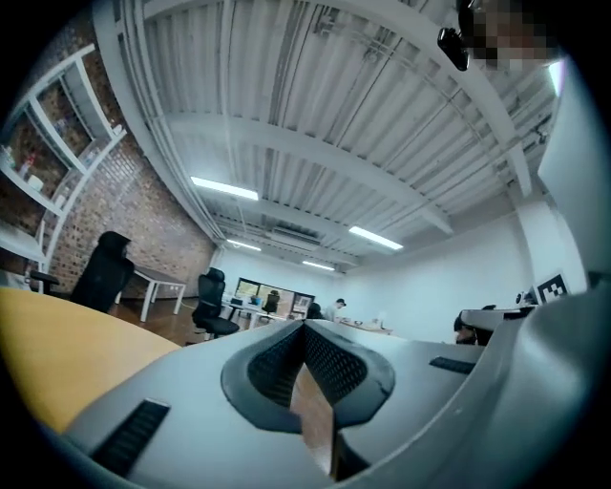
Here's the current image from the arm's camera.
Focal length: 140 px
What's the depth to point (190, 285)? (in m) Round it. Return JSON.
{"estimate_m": 4.2}
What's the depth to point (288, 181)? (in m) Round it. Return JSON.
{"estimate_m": 2.4}
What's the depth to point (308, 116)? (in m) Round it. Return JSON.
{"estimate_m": 1.3}
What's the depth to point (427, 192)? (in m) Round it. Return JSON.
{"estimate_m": 1.8}
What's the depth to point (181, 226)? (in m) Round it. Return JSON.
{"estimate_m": 3.1}
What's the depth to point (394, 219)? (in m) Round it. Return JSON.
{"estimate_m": 2.6}
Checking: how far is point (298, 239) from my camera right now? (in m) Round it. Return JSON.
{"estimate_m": 4.0}
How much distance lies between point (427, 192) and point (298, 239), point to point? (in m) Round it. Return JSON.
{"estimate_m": 3.1}
